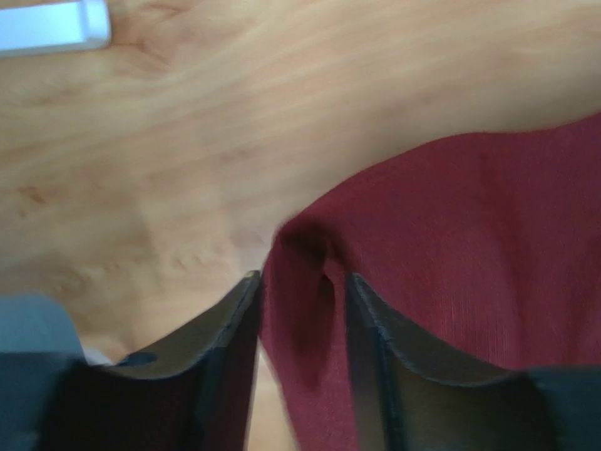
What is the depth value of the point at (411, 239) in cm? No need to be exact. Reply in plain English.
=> Maybe 29 cm.
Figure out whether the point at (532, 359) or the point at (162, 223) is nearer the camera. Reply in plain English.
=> The point at (532, 359), it seems.
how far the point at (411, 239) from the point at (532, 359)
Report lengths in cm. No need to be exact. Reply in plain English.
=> About 13 cm.
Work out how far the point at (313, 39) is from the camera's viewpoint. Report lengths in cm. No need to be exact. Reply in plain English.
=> Around 31 cm.
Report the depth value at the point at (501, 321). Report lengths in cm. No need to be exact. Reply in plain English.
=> I'd estimate 29 cm.
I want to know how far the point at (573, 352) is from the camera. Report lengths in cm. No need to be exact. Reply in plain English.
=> 29 cm from the camera.
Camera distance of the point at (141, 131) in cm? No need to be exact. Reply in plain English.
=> About 34 cm.
